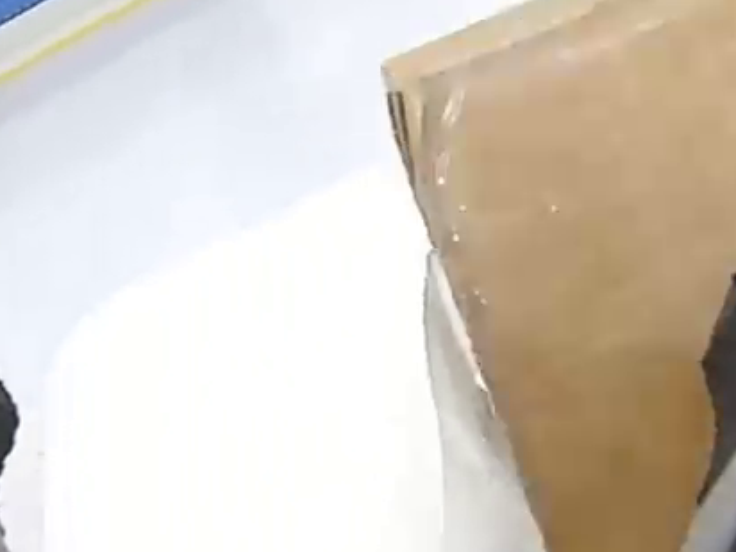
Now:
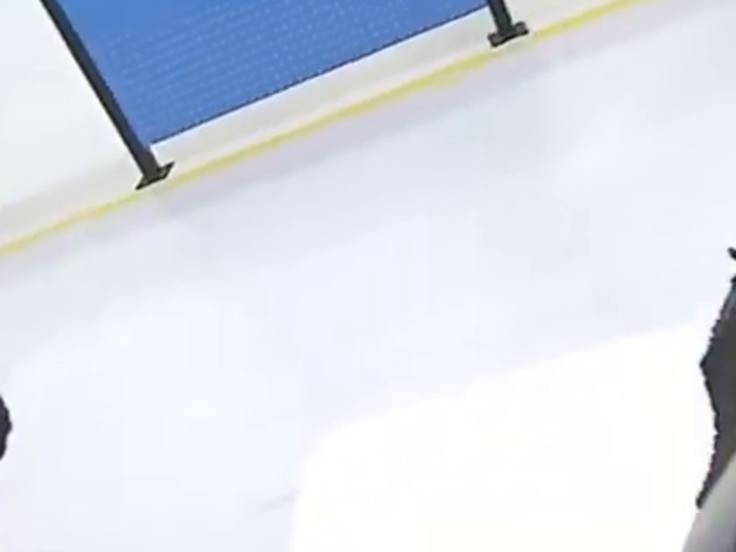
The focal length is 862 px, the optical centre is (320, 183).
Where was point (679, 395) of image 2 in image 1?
[398, 205]
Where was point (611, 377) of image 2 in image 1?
[334, 203]
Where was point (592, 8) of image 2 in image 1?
out of view
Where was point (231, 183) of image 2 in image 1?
out of view
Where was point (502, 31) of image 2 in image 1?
out of view
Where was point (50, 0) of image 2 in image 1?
out of view
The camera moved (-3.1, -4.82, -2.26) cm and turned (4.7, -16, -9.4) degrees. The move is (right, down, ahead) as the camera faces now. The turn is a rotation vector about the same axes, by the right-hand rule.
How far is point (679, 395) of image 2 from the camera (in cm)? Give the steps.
Match in image 1: (398, 205)
Lens distortion: small
Without the rotation = (398, 205) rotated by (-4.7, 16, 9.4) degrees = (643, 314)
Disparity in y = 314 − 395 = -81 px
Pixels from centre = 314 − 183 = 131 px
Depth = (focal length × move down − pixels from centre × move ahead) ÷ disparity = (862 × (-4.82) − 131 × (-2.26)) ÷ (-81) = (-4154.84 − (-296.06)) ÷ (-81) = -3858.78 ÷ (-81) = 47.6 cm
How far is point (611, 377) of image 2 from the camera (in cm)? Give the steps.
Match in image 1: (334, 203)
Lens distortion: small
Without the rotation = (334, 203) rotated by (-4.7, 16, 9.4) degrees = (572, 299)
Disparity in y = 299 − 377 = -78 px
Pixels from centre = 299 − 183 = 116 px
Depth = (focal length × move down − pixels from centre × move ahead) ÷ disparity = (862 × (-4.82) − 116 × (-2.26)) ÷ (-78) = (-4154.84 − (-262.16)) ÷ (-78) = -3892.68 ÷ (-78) = 49.9 cm
